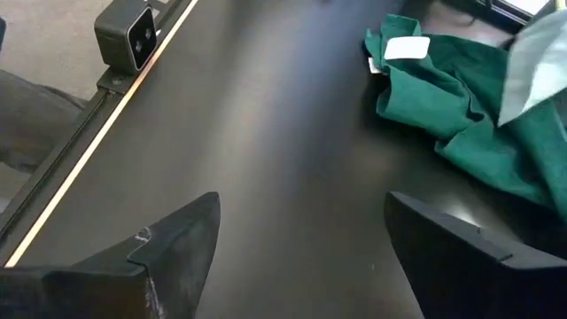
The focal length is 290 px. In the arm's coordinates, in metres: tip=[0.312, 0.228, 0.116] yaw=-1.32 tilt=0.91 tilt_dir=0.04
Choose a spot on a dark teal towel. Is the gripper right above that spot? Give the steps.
Dark teal towel: at (441, 97)
Going straight down, the gripper lands at: (252, 268)
Offset right in the picture ~ 0.204 m
Offset up in the picture ~ 0.188 m
Picture right, in the arm's axes = (cos(yaw), sin(yaw)) = (cos(-1.32), sin(-1.32)) = (0.248, -0.969)
Picture up, in the arm's axes = (-sin(yaw), cos(yaw)) = (0.969, 0.248)
Move = offset right * picture right + offset up * picture up = 0.204 * (0.248, -0.969) + 0.188 * (0.969, 0.248) = (0.233, -0.151) m
New position = tip + move = (0.312, 0.228) + (0.233, -0.151) = (0.545, 0.077) m
Length of the move = sqrt(0.233**2 + (-0.151)**2) = 0.278 m
Lined up (within 0.02 m)? 0.278 >= 0.02, so no
